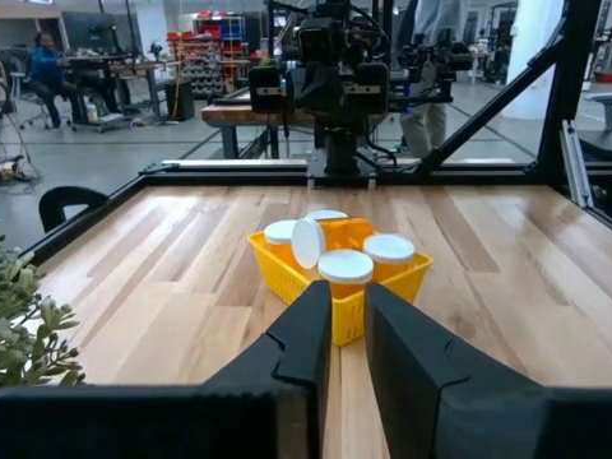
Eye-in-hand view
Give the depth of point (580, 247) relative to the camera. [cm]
About 49.4 centimeters.
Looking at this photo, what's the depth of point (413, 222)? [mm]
That's 587 millimeters.
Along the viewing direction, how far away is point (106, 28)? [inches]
Roughly 181.5 inches.
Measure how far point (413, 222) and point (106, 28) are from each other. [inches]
I'd say 203.6 inches.
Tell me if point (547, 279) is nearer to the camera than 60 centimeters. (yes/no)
yes
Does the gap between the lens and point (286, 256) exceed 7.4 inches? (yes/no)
yes
